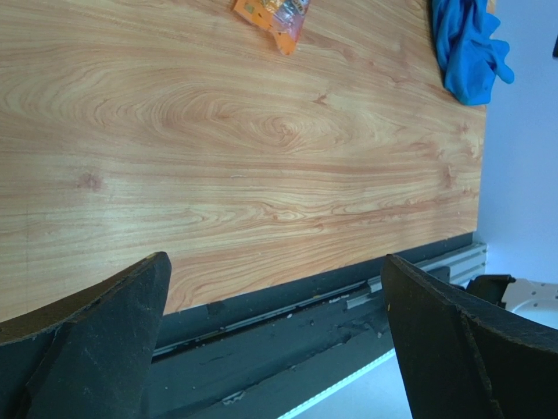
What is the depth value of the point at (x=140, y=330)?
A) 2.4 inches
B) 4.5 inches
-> B
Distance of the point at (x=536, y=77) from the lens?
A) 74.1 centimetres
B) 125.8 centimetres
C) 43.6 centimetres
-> A
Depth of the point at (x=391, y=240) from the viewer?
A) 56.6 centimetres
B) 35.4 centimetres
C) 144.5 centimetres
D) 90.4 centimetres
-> A
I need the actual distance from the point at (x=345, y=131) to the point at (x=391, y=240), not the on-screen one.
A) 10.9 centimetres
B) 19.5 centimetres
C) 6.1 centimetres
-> B
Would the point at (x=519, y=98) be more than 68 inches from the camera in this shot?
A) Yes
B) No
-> B
